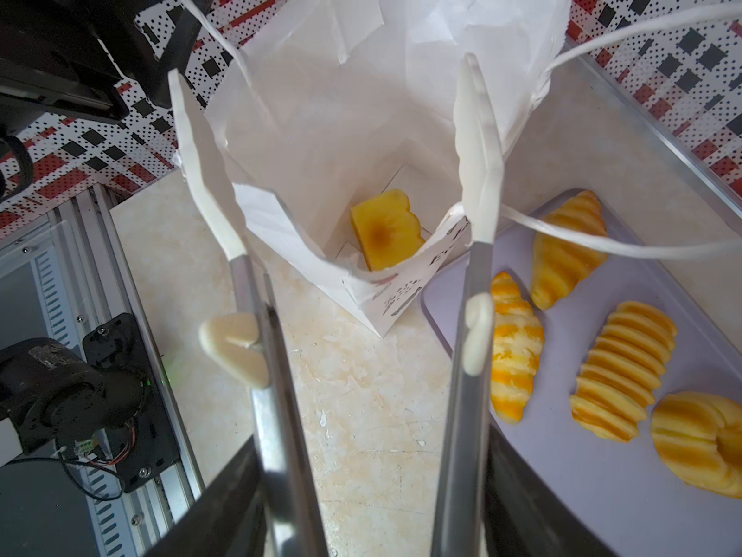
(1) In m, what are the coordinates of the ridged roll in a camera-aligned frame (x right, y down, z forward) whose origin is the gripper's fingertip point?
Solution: (0.262, 0.043, 0.229)
